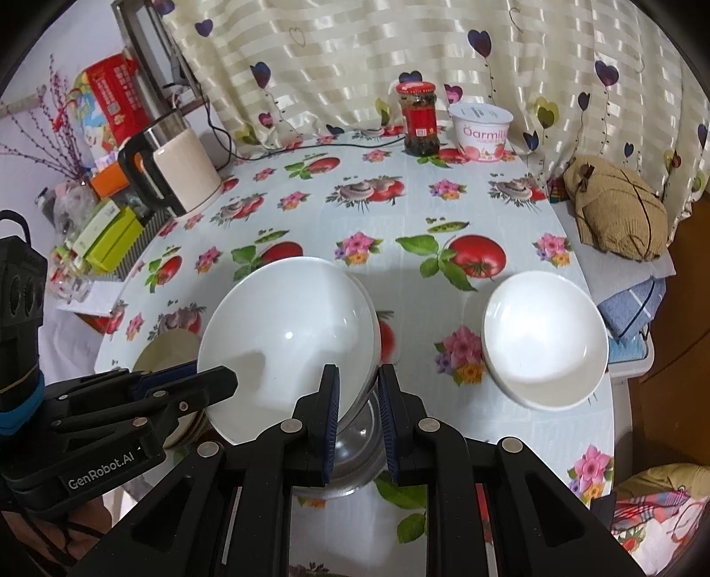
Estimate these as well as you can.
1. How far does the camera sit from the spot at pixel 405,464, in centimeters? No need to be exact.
The depth is 7 cm.
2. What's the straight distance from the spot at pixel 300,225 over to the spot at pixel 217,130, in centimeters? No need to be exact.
It's about 42 cm.
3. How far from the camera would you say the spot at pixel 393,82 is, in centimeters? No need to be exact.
40 cm.
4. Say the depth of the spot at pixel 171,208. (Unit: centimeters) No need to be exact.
Close to 48 cm.
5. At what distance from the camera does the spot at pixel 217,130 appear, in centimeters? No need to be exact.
Around 51 cm.
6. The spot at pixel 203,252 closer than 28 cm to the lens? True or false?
False.
